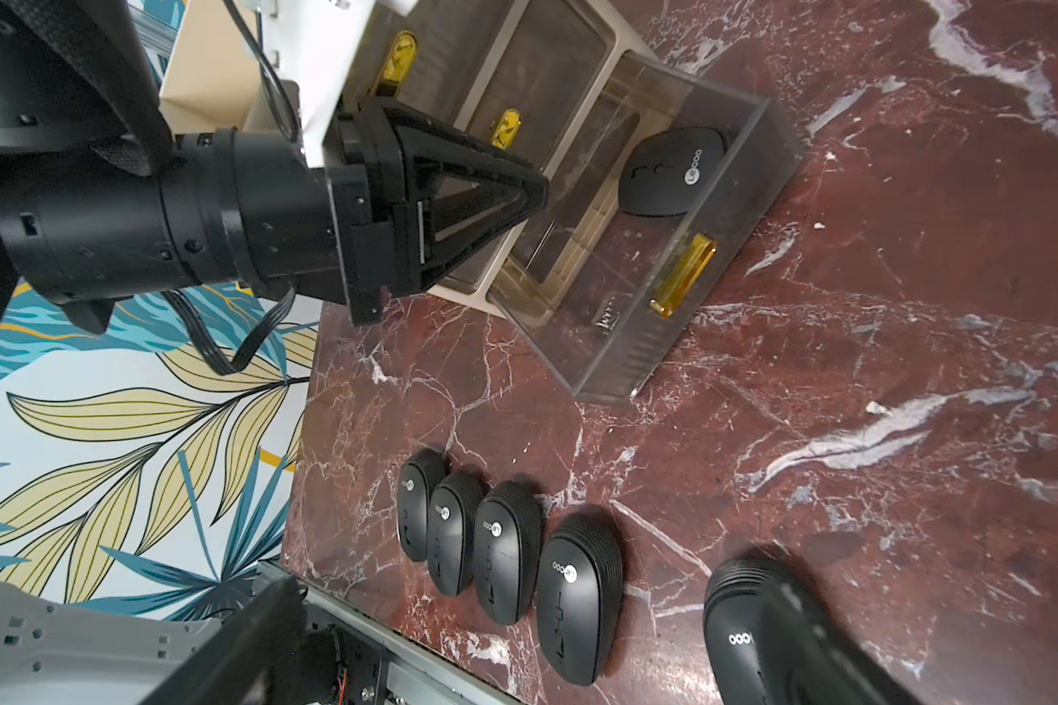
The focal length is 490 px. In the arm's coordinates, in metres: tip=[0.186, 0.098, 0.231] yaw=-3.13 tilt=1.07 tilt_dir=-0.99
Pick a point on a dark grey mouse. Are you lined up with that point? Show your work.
Dark grey mouse: at (421, 472)
Where the gripper would land if it went straight down: (841, 562)
Offset right in the picture ≈ -0.335 m
Offset up in the picture ≈ 0.060 m
Picture right, in the arm's axes = (cos(yaw), sin(yaw)) = (cos(-3.13), sin(-3.13)) = (-1.000, -0.012)
Picture up, in the arm's axes = (-sin(yaw), cos(yaw)) = (0.012, -1.000)
Move = offset right × picture right + offset up × picture up = -0.335 × (-1.000, -0.012) + 0.060 × (0.012, -1.000) = (0.336, -0.056) m
Target = tip + move = (0.186, 0.098) + (0.336, -0.056) = (0.522, 0.042) m
Distance to move = √(0.336² + (-0.056)²) = 0.341 m
Lined up (within 0.02 m)? 0.341 ≥ 0.02, so no
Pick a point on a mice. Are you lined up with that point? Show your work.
Mice: at (508, 511)
Where the gripper would land if it went straight down: (841, 562)
Offset right in the picture ≈ -0.215 m
Offset up in the picture ≈ 0.025 m
Picture right, in the arm's axes = (cos(yaw), sin(yaw)) = (cos(-3.13), sin(-3.13)) = (-1.000, -0.012)
Picture up, in the arm's axes = (-sin(yaw), cos(yaw)) = (0.012, -1.000)
Move = offset right × picture right + offset up × picture up = -0.215 × (-1.000, -0.012) + 0.025 × (0.012, -1.000) = (0.215, -0.022) m
Target = tip + move = (0.186, 0.098) + (0.215, -0.022) = (0.401, 0.076) m
Distance to move = √(0.215² + (-0.022)²) = 0.216 m
Lined up (within 0.02 m)? 0.216 ≥ 0.02, so no
